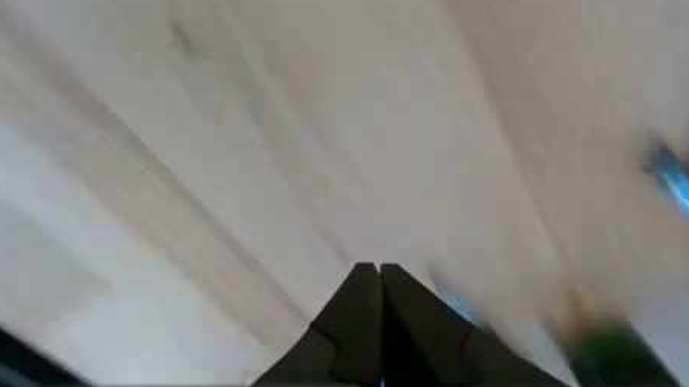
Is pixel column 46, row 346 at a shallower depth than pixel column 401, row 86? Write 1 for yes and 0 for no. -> 0
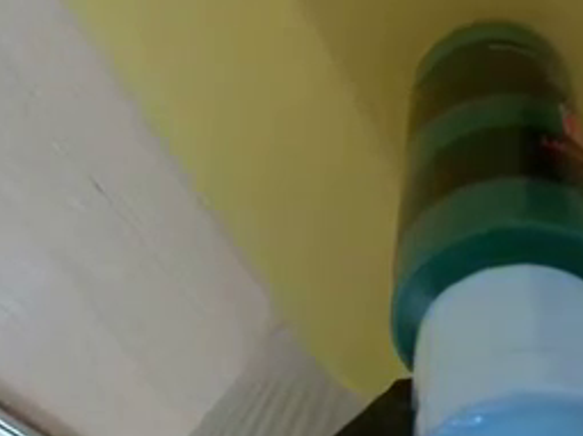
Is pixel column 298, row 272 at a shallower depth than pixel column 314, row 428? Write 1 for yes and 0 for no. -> 0
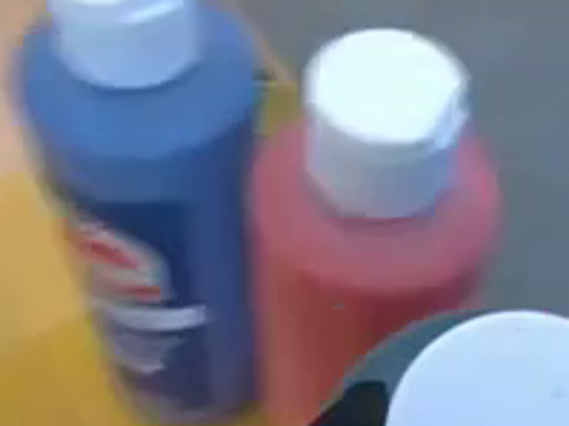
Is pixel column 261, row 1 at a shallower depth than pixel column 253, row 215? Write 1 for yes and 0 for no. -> 0
